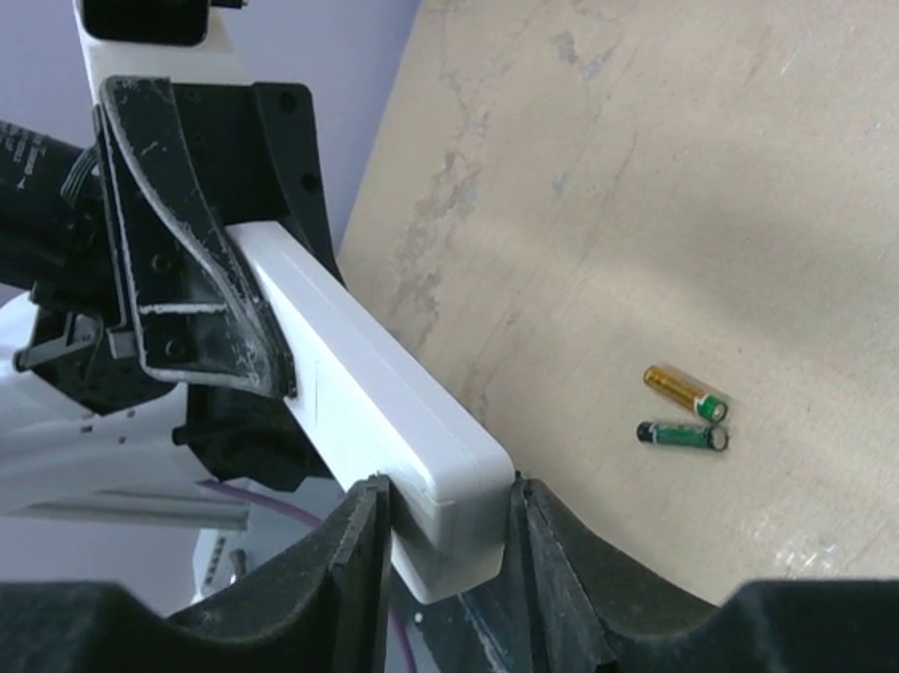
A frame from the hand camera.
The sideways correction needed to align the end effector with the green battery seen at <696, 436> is 3.9 inches right.
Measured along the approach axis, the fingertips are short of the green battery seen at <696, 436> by 3.6 inches.
